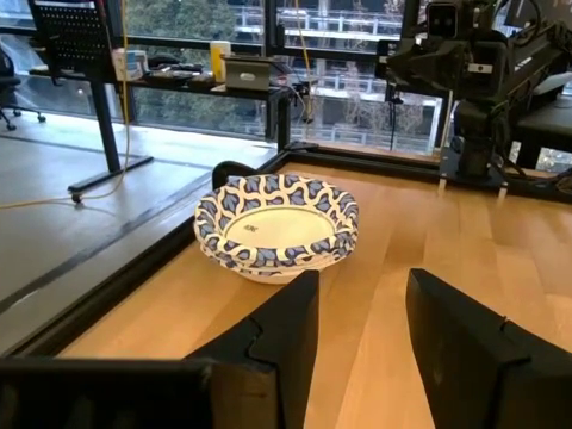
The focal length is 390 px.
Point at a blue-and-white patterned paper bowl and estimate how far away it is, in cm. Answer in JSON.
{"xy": [275, 219], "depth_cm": 50.4}
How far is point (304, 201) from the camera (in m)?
0.512
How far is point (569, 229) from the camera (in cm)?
60.0
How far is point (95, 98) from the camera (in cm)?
246.0
